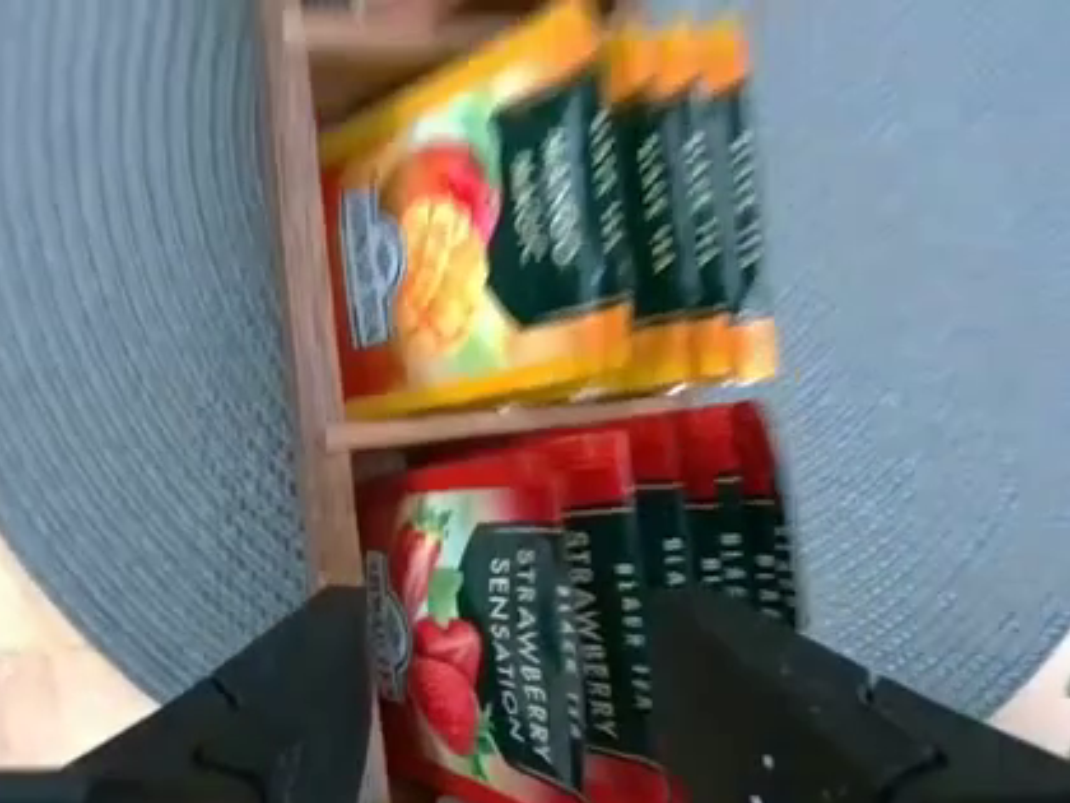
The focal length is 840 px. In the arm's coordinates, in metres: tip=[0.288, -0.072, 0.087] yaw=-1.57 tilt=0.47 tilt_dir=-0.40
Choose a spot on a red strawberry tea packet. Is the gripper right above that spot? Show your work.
Red strawberry tea packet: pixel (589, 457)
Spot straight below the gripper: (467, 589)
Gap right in the picture ~ 0.015 m
Gap up in the picture ~ 0.021 m
Picture right, in the arm's axes = (cos(yaw), sin(yaw)) = (cos(-1.57), sin(-1.57)) = (0.001, -1.000)
Picture up, in the arm's axes = (-sin(yaw), cos(yaw)) = (1.000, 0.001)
Move = gap right * picture right + gap up * picture up = 0.015 * (0.001, -1.000) + 0.021 * (1.000, 0.001) = (0.021, -0.015) m
Target = tip + move = (0.288, -0.072) + (0.021, -0.015) = (0.309, -0.087) m
Distance to move = sqrt(0.021**2 + (-0.015)**2) = 0.026 m
Lined up (within 0.02 m)? 0.026 >= 0.02, so no
